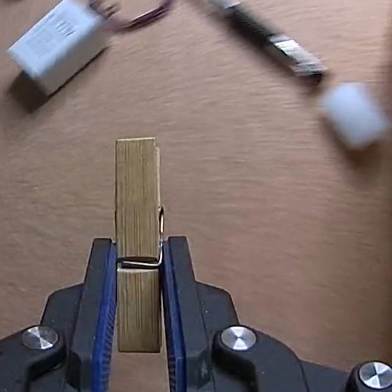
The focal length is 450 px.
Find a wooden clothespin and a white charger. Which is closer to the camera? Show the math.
Wooden clothespin: pixel (137, 206), depth ≈ 12.4 cm
White charger: pixel (60, 53), depth ≈ 23.6 cm
Comparison: 12.4 < 23.6
Closer: wooden clothespin
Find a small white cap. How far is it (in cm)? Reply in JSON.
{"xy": [355, 116], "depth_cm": 18.9}
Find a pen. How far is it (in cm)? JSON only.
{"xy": [253, 28], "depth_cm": 22.8}
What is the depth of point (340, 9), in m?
0.23
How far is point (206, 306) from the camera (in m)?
0.09
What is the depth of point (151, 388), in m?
0.17
